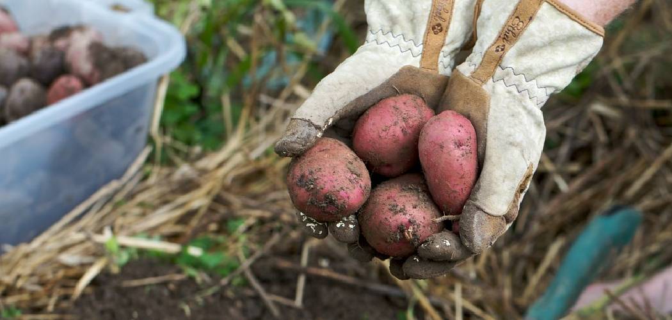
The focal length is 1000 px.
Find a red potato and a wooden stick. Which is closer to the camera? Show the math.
Red potato: pixel (448, 160), depth: about 77.4 cm
Wooden stick: pixel (153, 280), depth: about 107.1 cm
Comparison: 77.4 < 107.1
Answer: red potato
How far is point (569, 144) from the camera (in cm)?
139.9
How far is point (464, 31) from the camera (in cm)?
88.3
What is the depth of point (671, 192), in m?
1.35
